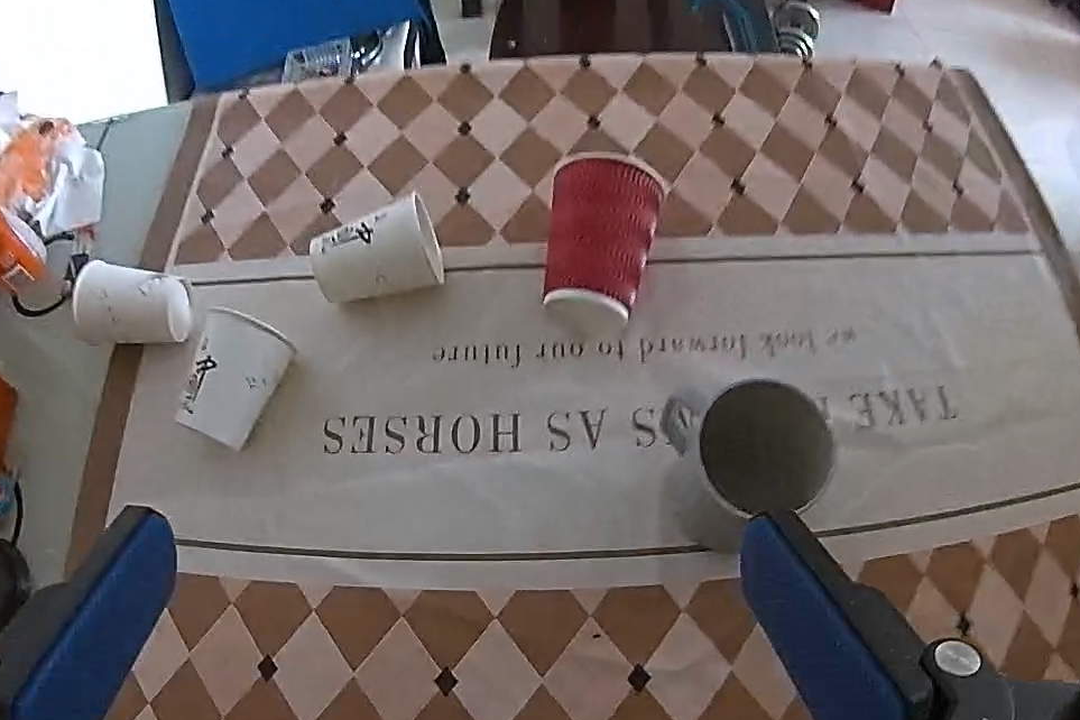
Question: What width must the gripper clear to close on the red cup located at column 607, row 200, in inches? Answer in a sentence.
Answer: The red cup located at column 607, row 200 has a width of 2.9in.

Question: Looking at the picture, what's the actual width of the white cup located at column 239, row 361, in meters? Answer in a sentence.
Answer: A grasp on the white cup located at column 239, row 361 requires a jaw opening of about 0.060m.

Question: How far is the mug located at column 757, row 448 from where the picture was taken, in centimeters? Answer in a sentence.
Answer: The mug located at column 757, row 448 lies at roughly 37.7cm from the camera.

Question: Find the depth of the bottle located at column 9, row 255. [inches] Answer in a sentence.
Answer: The bottle located at column 9, row 255 has a depth from the camera of 22.1in.

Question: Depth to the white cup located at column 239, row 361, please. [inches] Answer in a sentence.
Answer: The white cup located at column 239, row 361 is at a depth of 18.3in.

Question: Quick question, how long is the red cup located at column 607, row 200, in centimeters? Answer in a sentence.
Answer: In real life, the red cup located at column 607, row 200 is about 12.9cm long.

